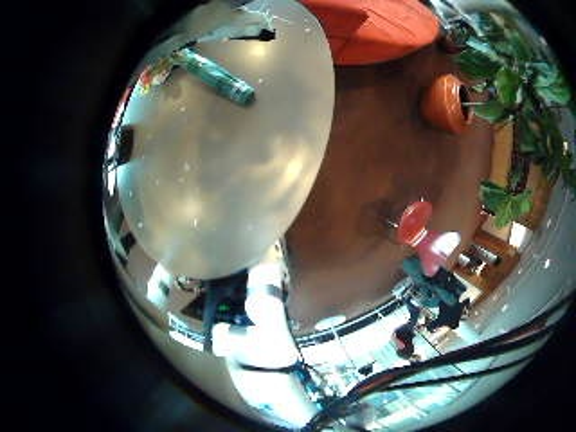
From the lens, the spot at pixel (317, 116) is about 10.4 in away.
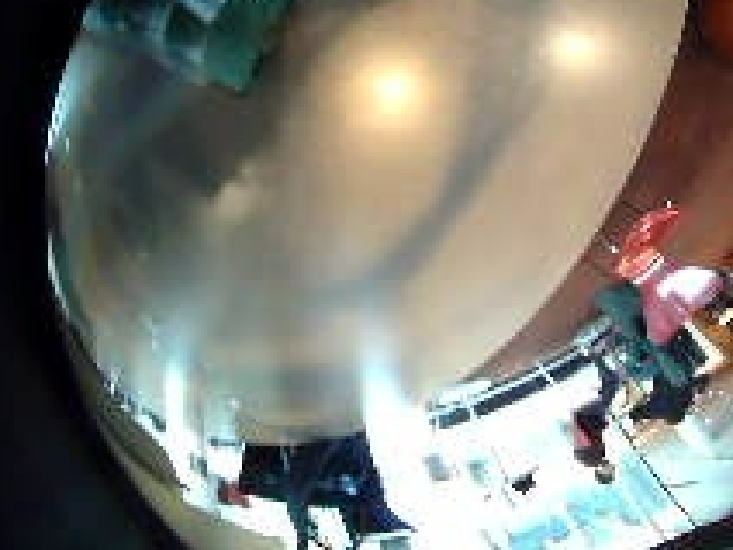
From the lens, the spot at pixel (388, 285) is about 5.2 in away.
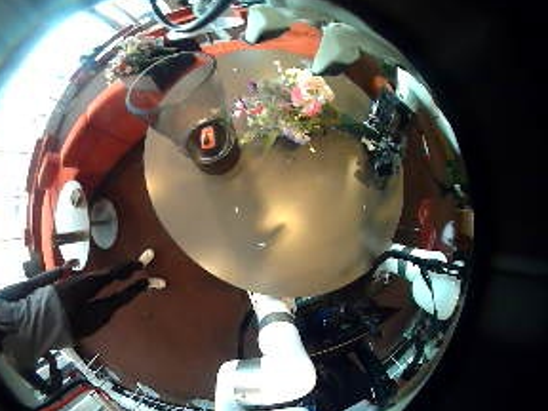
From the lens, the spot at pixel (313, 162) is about 15.3 in away.
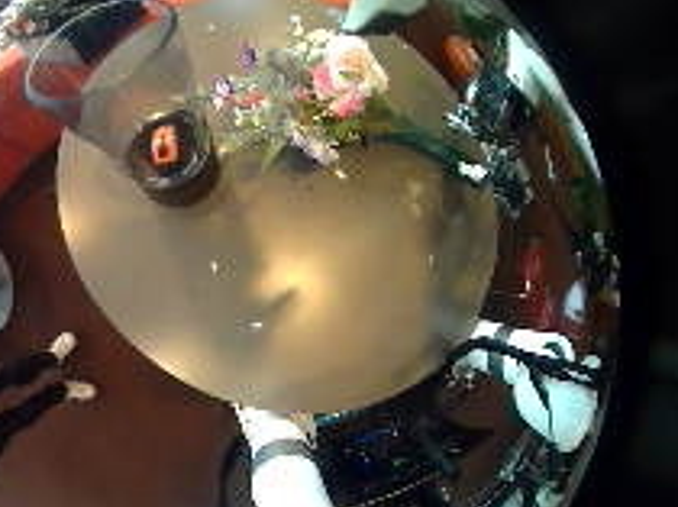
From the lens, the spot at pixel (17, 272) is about 19.8 in away.
